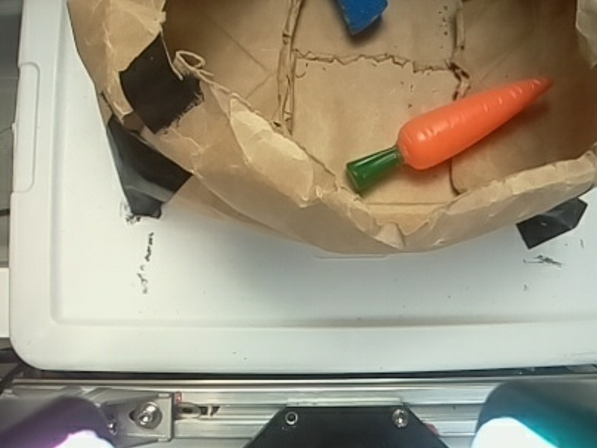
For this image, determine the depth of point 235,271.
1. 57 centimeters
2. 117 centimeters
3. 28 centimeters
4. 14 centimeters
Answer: 3.
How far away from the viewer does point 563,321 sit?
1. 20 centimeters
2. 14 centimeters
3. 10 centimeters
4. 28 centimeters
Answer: 4.
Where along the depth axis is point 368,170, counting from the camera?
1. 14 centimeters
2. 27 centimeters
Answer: 2.
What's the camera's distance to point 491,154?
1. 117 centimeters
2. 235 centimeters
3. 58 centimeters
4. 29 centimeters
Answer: 4.
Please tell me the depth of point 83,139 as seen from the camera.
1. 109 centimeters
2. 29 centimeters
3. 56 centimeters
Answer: 2.
